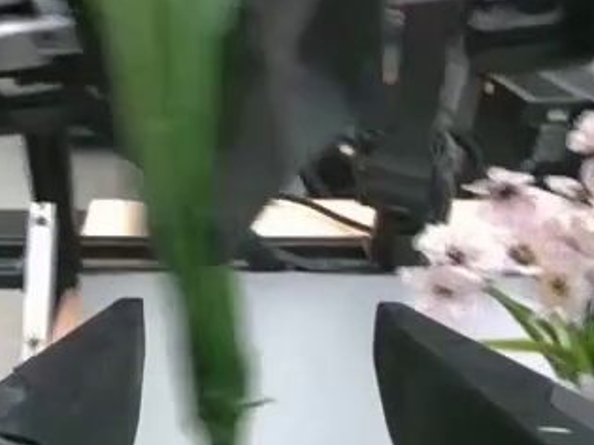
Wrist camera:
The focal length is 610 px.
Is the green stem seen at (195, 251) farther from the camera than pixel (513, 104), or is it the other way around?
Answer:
pixel (513, 104)
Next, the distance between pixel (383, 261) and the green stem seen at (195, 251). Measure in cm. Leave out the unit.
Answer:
59.4
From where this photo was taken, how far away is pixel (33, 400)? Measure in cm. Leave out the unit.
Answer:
6.3
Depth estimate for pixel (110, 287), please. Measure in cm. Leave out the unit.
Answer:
60.9
